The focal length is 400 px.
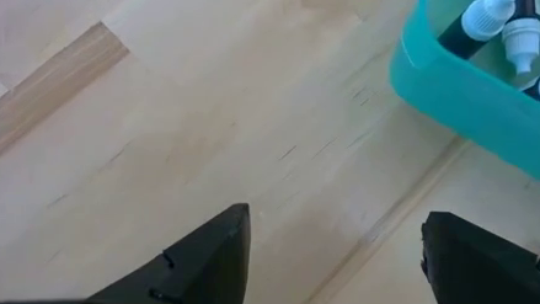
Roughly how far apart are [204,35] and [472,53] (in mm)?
131

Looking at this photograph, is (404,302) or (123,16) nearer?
(404,302)

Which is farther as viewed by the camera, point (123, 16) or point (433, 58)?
point (123, 16)

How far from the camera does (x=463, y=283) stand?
3.19 inches

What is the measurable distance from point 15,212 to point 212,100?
0.329ft

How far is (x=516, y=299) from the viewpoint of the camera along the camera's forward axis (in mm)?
64

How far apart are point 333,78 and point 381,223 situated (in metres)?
0.074

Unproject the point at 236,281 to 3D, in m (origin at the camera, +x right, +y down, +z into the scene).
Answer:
(-0.007, 0.029, 0.089)

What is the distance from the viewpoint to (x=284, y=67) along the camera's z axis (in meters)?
0.197

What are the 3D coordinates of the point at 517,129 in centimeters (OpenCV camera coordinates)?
(9.8, -0.9, 14.9)

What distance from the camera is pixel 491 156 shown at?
0.189 m

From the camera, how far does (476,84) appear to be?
0.134m

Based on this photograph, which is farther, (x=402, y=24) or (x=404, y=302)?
(x=402, y=24)

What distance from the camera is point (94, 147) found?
19.1cm

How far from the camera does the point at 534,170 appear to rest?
17.9 centimetres

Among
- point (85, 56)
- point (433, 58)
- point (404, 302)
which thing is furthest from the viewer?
point (85, 56)

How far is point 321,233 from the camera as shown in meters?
0.183

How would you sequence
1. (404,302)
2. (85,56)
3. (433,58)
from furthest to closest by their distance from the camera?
(85,56), (404,302), (433,58)

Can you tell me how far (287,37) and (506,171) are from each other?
0.128 metres

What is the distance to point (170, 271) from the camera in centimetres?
6.8

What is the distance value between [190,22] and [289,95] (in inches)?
2.42

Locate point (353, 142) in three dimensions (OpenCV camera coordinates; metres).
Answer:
(0.041, -0.005, 0.191)

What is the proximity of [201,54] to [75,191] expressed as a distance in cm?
8.6
